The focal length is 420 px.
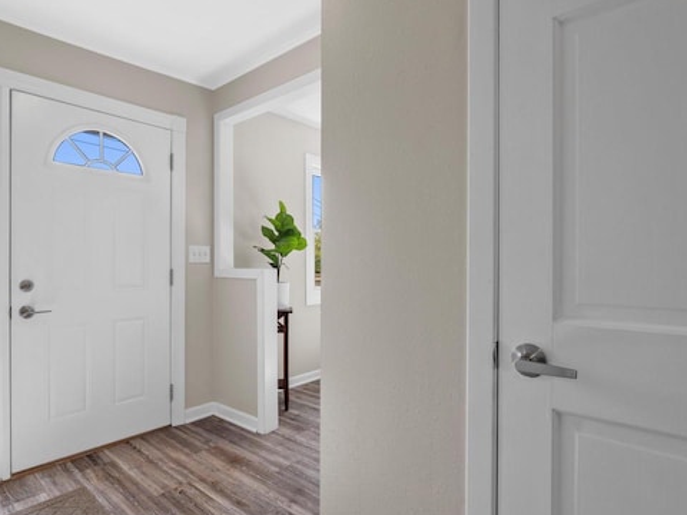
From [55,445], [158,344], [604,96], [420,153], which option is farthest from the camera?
[158,344]

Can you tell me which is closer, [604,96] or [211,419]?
[604,96]

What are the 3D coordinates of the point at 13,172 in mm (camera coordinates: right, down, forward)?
(-1761, -454, 2081)

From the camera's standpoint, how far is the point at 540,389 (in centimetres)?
93

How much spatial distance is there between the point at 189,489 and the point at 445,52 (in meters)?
2.18

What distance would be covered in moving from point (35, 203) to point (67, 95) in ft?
2.21

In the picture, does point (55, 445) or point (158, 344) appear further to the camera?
point (158, 344)

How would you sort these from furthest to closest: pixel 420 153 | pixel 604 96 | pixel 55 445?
pixel 55 445 → pixel 420 153 → pixel 604 96

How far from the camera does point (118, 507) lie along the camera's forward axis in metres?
1.85

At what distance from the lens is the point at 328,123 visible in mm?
1331

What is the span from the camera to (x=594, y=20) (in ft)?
2.98

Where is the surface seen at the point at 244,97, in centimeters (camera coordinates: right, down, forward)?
(-70, -110, 287)

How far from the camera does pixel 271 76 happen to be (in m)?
2.71

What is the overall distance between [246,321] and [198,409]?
0.78 m

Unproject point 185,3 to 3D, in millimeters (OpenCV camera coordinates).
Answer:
(-823, -1312, 2118)

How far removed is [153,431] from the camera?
106 inches

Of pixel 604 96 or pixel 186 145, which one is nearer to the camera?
pixel 604 96

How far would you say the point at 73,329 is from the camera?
232cm

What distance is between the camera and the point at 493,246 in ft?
3.26

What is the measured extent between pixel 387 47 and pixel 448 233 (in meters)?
0.55

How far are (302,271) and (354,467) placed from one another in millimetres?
2793

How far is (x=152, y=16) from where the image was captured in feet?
7.22

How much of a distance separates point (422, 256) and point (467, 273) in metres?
0.13
